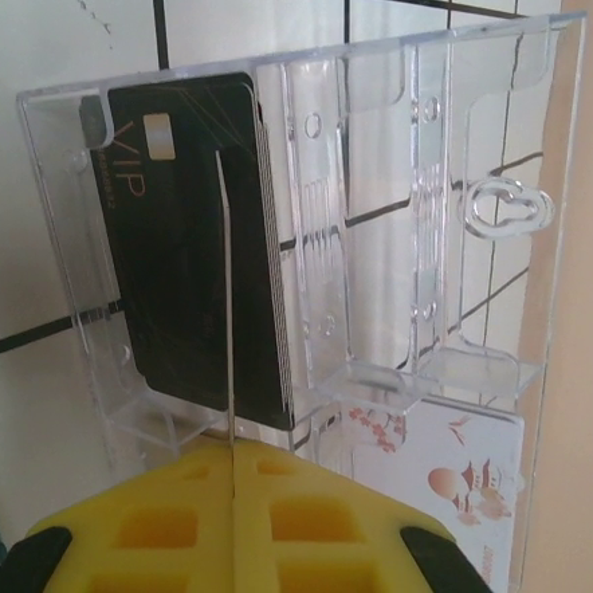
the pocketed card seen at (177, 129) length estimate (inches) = 3.5
